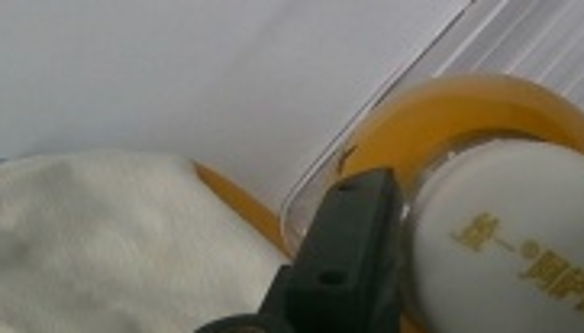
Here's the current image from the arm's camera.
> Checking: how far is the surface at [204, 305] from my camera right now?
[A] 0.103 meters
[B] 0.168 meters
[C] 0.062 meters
[B]
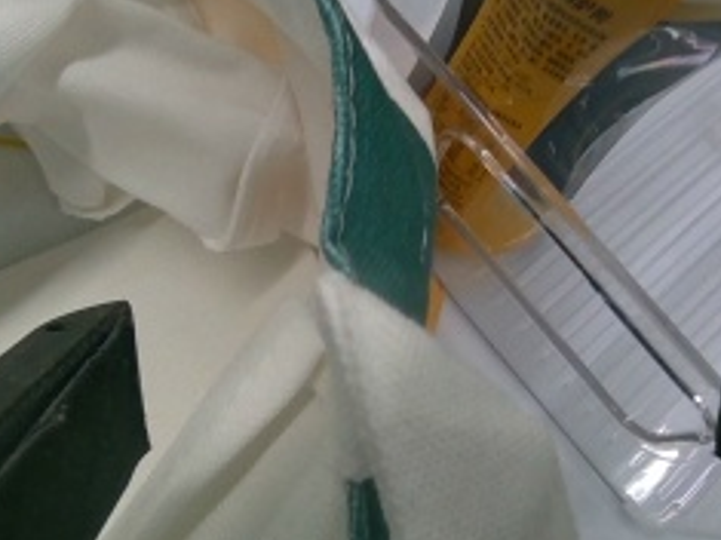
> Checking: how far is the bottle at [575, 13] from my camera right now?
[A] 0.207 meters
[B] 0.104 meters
[B]
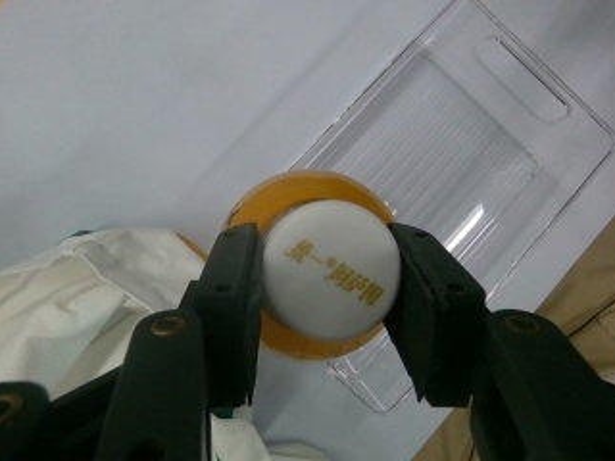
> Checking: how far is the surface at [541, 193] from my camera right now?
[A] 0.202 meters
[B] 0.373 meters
[B]
